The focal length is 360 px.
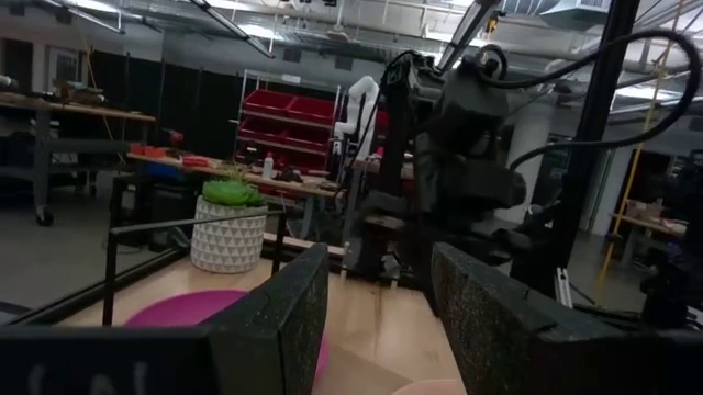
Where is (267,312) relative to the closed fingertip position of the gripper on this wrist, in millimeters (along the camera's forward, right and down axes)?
(-45, -26, 1)

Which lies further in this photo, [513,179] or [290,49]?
[290,49]

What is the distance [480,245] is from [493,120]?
0.389 feet

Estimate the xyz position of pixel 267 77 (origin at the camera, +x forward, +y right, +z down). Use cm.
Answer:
(474.9, -116.1, -165.7)

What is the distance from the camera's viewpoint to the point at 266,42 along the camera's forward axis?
4726 millimetres

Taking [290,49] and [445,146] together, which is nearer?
[445,146]

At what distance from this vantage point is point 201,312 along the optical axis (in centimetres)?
40.9

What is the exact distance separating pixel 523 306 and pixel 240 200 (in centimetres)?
61.6

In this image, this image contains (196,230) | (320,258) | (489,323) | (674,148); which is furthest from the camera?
(674,148)

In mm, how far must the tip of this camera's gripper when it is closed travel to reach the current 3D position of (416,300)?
601

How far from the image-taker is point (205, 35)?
4701mm

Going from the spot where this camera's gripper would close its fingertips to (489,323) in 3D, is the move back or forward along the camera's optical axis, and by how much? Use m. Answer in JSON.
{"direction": "back", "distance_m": 0.037}

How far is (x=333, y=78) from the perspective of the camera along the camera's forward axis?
4.782 metres

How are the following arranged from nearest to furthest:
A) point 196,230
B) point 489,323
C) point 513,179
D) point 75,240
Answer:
1. point 489,323
2. point 513,179
3. point 196,230
4. point 75,240

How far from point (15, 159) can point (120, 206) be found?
1000mm

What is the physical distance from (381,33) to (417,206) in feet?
14.983

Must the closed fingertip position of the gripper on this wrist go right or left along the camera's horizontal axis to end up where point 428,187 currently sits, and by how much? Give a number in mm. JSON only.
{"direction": "right", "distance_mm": 61}

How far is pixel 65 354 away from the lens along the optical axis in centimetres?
3.4

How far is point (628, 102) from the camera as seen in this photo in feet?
14.163

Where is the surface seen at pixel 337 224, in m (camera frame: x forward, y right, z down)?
(3.264, -0.150, 0.215)

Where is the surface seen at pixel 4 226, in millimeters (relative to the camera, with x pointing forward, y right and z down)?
(2616, -2594, 191)

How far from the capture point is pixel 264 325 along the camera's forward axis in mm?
60

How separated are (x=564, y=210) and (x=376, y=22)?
4.045 meters

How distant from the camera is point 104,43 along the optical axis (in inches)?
172.23

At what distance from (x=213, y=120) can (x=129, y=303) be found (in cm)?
400.8

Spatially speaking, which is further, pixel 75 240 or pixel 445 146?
pixel 75 240

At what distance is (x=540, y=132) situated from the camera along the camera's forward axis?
180.47 inches
